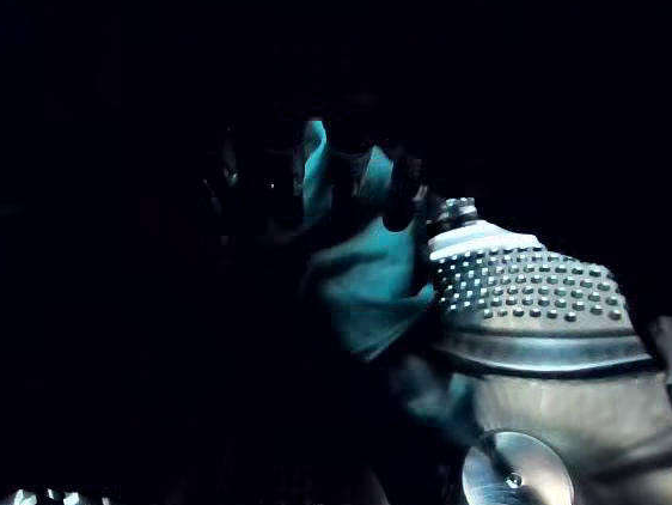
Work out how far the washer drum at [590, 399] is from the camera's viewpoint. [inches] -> 4.7 inches
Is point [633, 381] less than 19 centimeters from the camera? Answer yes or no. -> Yes
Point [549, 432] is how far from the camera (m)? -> 0.121 meters
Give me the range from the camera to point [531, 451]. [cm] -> 11.9 centimeters
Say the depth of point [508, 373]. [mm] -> 132 millimeters
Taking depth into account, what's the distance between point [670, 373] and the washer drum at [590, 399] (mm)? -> 51 millimeters
